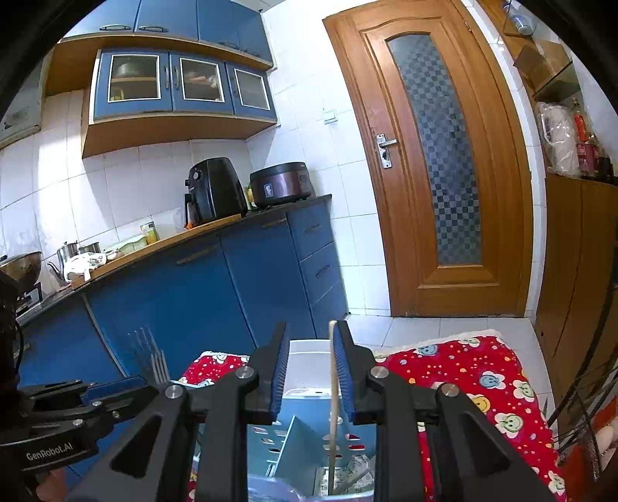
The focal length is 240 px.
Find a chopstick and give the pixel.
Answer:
[333,405]

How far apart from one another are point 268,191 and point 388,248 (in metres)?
0.695

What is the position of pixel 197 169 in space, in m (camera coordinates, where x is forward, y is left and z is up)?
(0.864, 0.477, 0.419)

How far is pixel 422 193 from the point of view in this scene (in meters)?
1.040

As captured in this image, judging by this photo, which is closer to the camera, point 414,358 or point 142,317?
point 414,358

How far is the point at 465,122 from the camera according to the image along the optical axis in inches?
31.00

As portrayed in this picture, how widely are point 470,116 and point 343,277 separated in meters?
1.207

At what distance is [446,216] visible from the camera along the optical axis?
1024 millimetres

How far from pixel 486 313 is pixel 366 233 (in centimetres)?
85.3

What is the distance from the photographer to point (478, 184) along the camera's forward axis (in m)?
0.878

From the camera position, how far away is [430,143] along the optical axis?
0.921 metres

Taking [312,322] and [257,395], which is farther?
[312,322]

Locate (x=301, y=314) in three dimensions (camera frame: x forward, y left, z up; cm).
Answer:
(110.3, 4.2, -21.8)

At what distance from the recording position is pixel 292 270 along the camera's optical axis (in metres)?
1.050

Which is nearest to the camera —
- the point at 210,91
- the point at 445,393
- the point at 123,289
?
the point at 445,393

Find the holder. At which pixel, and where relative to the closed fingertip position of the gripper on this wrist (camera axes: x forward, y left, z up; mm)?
(304, 440), offset (16, 5, -95)

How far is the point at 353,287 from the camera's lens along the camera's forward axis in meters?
1.474

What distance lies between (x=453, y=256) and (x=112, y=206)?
5.507ft

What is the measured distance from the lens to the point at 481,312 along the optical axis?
1.070 m
